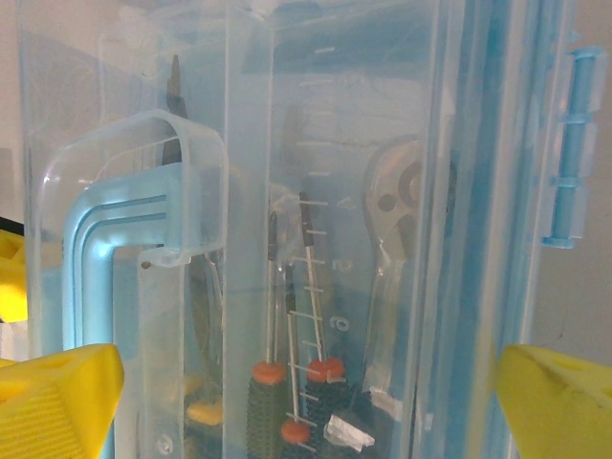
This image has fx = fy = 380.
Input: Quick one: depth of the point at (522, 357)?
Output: 8.4cm
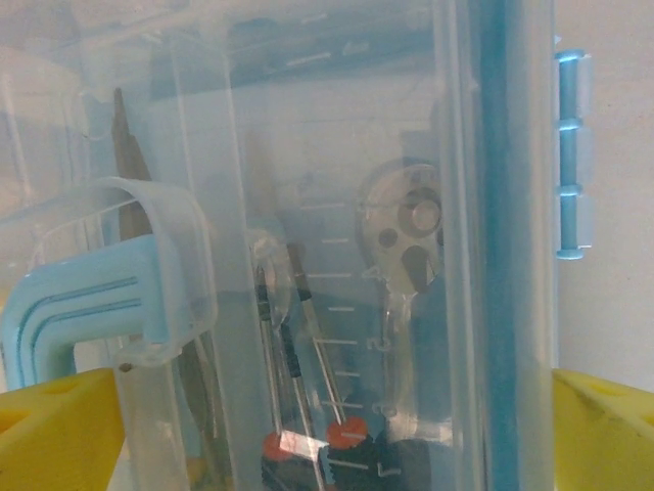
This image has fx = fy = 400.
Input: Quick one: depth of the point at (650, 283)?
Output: 14.9cm
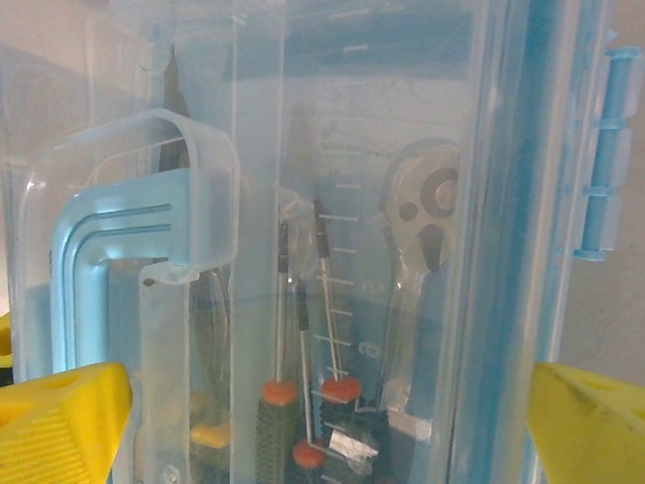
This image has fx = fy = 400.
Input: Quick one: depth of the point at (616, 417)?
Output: 6.6cm
